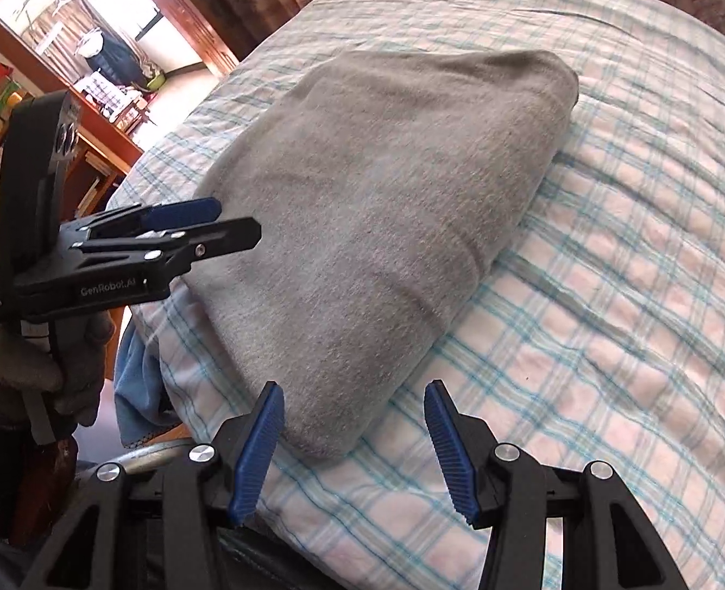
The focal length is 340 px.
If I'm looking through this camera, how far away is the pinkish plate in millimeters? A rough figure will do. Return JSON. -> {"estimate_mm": null}
